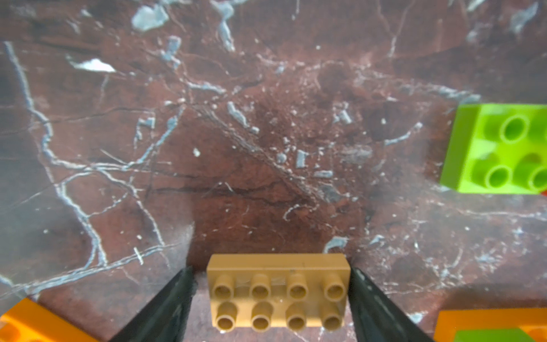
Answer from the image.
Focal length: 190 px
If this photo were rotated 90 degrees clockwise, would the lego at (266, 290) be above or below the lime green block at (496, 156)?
Above

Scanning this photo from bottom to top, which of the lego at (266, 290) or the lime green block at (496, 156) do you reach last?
The lime green block

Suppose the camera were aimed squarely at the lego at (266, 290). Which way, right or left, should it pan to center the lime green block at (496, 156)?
Right

